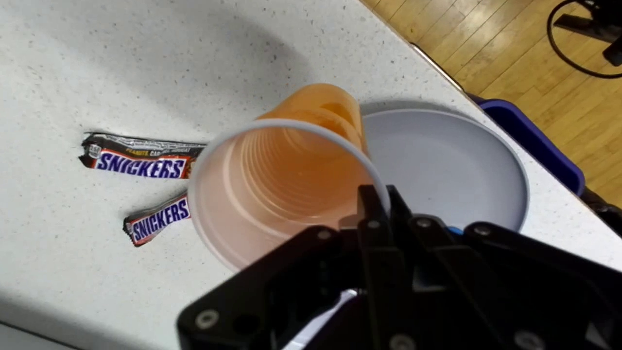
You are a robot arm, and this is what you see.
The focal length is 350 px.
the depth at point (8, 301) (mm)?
It's 482 mm away.
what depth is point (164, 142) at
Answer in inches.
Roughly 13.2 in.
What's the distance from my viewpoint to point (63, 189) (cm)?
Its depth is about 37.2 cm.
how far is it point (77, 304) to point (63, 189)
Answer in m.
Roughly 0.207 m.
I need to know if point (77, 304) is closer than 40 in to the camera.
yes
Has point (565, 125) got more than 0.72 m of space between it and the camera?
yes
